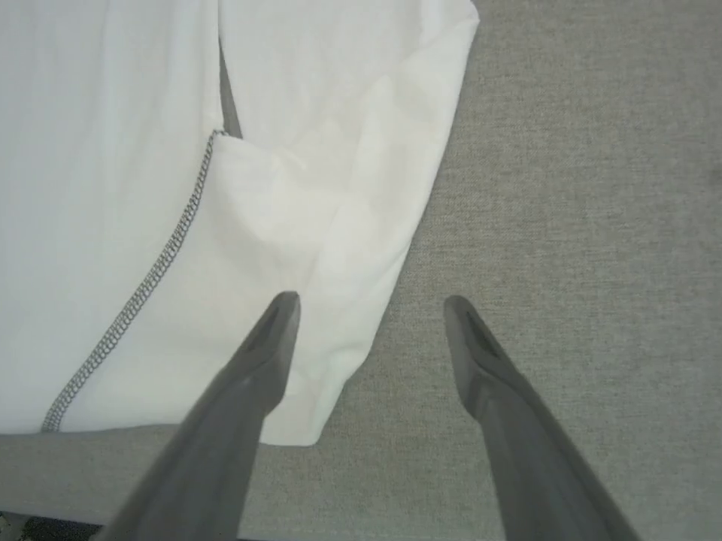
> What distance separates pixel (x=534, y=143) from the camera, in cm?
I'd say 15.6 centimeters.
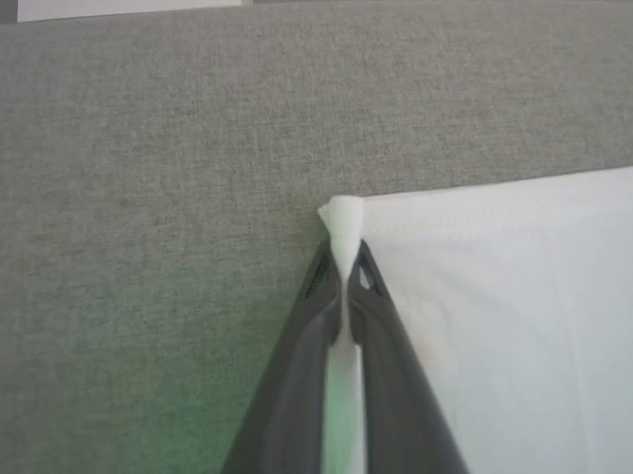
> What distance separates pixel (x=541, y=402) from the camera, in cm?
I'd say 10.0 centimeters.
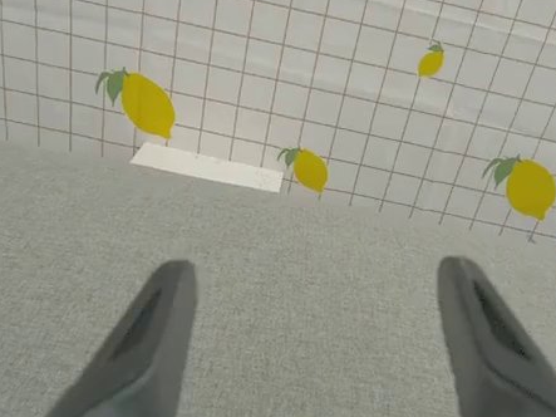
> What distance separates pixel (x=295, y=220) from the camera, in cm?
I'd say 39.3 centimeters.
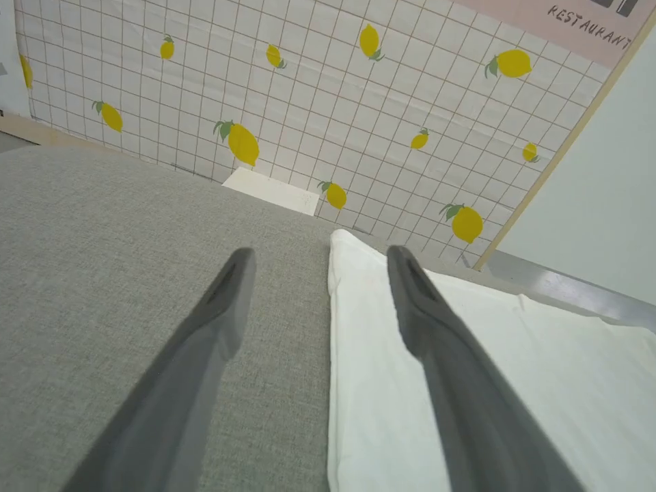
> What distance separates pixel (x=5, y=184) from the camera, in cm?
I'd say 23.6 centimeters.
